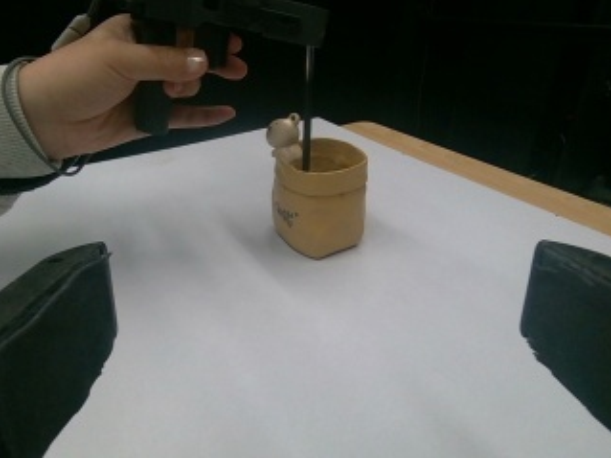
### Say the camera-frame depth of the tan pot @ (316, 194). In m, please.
0.310 m

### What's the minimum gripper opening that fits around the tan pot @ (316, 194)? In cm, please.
7.5 cm

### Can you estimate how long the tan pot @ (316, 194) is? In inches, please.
4.1 in

